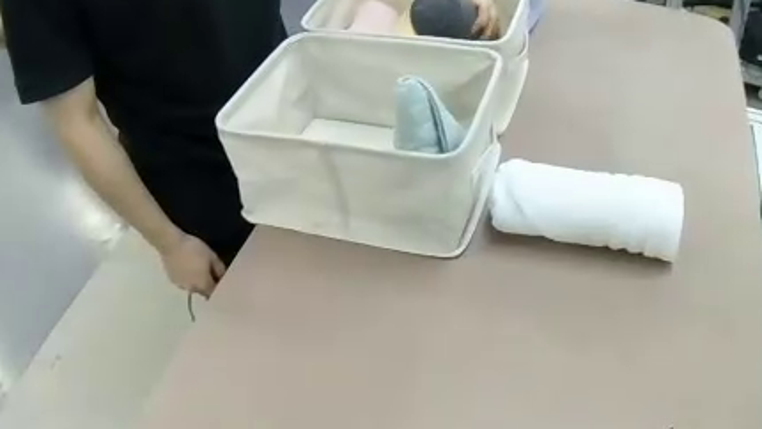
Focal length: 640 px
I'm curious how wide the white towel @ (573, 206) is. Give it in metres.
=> 0.079 m
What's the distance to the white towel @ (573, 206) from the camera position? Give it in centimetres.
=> 65.8 cm
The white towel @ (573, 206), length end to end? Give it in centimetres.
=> 20.6 cm
